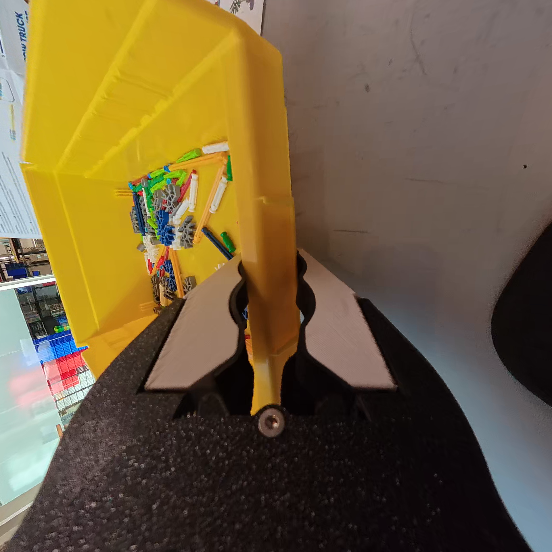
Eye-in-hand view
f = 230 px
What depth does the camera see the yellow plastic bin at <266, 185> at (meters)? 0.096
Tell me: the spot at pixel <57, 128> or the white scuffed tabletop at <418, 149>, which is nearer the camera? white scuffed tabletop at <418, 149>
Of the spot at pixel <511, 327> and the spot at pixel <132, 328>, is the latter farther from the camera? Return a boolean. True
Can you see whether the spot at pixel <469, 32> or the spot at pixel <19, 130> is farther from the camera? spot at pixel <19, 130>
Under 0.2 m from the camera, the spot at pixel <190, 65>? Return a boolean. True
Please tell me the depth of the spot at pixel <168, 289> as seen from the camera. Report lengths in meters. 0.295
